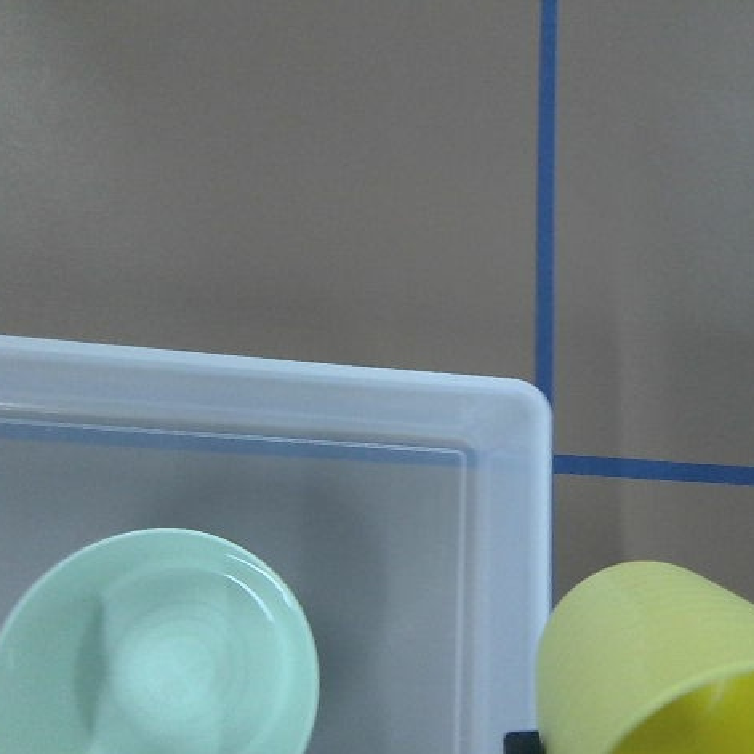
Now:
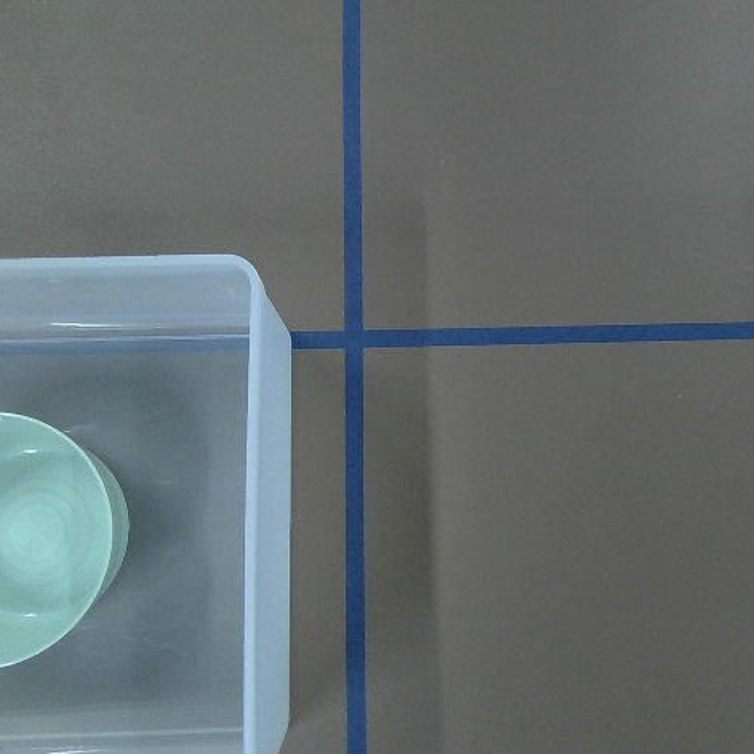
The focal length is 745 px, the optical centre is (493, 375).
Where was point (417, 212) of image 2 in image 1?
[612, 333]
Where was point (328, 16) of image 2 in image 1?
[529, 122]
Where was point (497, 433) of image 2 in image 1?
hidden
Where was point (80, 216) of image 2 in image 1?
[253, 301]
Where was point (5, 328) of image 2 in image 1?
[159, 421]
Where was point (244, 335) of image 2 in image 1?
[429, 450]
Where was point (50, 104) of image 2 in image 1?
[227, 173]
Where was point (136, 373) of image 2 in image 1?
[307, 485]
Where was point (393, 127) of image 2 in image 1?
[590, 243]
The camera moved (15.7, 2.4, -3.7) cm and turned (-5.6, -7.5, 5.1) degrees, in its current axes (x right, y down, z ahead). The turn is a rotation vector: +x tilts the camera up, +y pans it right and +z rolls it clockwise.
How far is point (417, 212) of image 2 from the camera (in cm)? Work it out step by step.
Match in image 1: (612, 333)
Lens distortion: small
Without the rotation = (612, 333) rotated by (5.6, 7.5, -5.1) degrees = (709, 242)
Shift in x = 709 - 417 = 292 px
Pixels from centre = 709 - 493 = 216 px
Depth = (focal length * move right - pixels from centre * move ahead) / shift = (745 * 15.7 - 216 * (-3.7)) / 292 = (11696.5 - (-799.2)) / 292 = 12495.7 / 292 = 42.8 cm
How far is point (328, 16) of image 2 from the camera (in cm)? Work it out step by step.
Match in image 1: (529, 122)
Lens distortion: small
Without the rotation = (529, 122) rotated by (5.6, 7.5, -5.1) degrees = (604, 27)
Shift in x = 604 - 328 = 276 px
Pixels from centre = 604 - 493 = 111 px
Depth = (focal length * move right - pixels from centre * move ahead) / shift = (745 * 15.7 - 111 * (-3.7)) / 276 = (11696.5 - (-410.7)) / 276 = 12107.2 / 276 = 43.9 cm
